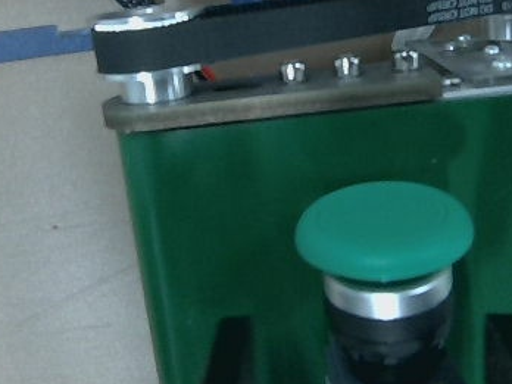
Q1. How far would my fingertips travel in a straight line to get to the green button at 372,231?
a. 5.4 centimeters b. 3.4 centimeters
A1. b

